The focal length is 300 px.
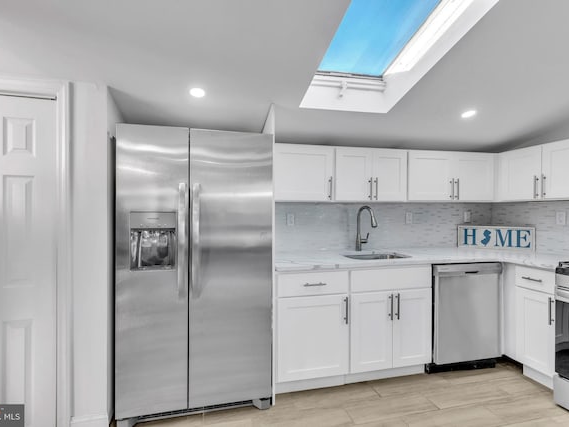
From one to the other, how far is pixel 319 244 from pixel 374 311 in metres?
0.83

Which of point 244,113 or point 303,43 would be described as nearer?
point 303,43

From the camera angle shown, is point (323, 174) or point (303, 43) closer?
point (303, 43)

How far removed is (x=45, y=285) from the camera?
166 centimetres

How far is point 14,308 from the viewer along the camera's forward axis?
1.62m

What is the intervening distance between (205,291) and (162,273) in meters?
0.29

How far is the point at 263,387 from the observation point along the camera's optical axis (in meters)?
2.01

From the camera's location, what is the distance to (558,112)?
2.52 m

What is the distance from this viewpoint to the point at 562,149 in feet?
8.27

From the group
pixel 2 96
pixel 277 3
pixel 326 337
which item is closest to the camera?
pixel 277 3

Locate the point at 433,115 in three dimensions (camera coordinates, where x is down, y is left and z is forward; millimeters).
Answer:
(-795, -1203, 2456)

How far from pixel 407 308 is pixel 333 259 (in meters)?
0.70

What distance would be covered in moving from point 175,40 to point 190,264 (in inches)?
49.5

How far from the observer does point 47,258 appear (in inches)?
65.5

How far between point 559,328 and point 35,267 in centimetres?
338

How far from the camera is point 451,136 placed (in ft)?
9.39

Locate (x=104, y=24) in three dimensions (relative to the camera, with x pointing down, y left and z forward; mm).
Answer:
(-889, 849, 1374)

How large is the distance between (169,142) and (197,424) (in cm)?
179

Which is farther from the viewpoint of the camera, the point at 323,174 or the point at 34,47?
the point at 323,174

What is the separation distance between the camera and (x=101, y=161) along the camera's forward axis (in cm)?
174

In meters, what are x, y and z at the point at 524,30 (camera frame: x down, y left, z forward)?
(-1.02, -1.33, 1.70)

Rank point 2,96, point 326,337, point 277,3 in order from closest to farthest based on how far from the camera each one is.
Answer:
point 277,3, point 2,96, point 326,337

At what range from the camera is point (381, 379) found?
7.97 ft
